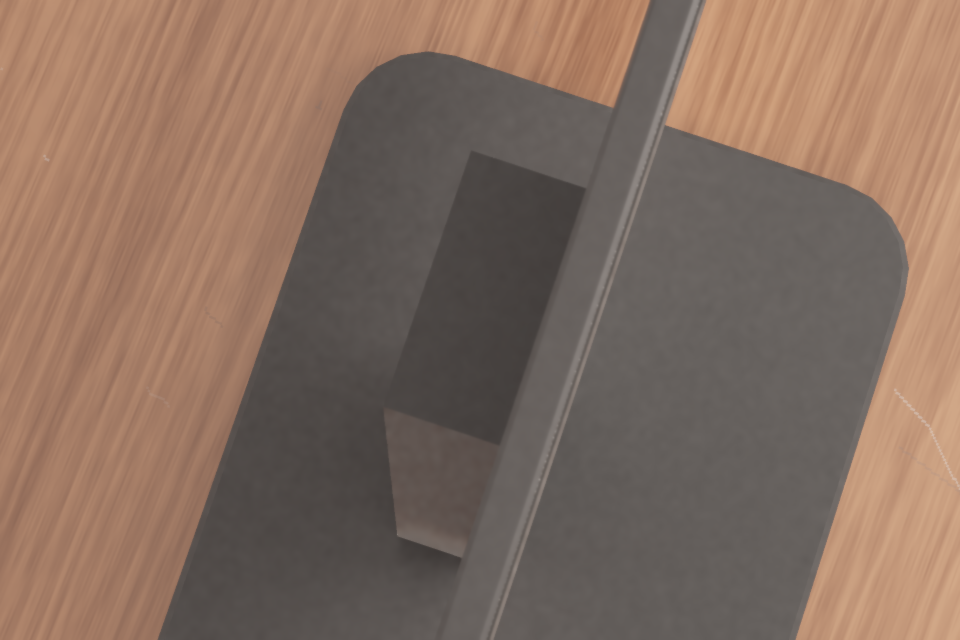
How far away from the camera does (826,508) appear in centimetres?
90.7

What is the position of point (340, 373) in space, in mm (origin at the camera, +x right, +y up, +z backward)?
(-40, -15, -911)

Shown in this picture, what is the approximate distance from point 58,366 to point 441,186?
12.1cm

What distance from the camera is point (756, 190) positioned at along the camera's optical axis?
922 millimetres

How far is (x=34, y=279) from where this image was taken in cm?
92.4

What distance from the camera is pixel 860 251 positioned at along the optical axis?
91.9 cm

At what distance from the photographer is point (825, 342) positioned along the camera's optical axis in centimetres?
91.5

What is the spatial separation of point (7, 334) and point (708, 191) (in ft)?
0.674

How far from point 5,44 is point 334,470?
0.523 feet

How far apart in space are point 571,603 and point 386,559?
0.053 m

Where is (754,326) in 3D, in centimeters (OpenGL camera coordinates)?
(7.8, -0.2, -91.5)

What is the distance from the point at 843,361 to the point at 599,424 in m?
0.072

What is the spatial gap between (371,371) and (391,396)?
0.274 meters

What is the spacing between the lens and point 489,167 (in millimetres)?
646

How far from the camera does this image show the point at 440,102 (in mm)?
924

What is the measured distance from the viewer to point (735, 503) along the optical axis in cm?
90.7

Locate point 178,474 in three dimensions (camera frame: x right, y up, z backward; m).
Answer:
(-0.086, -0.044, -0.916)

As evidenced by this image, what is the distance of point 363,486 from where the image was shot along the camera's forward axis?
2.972 ft
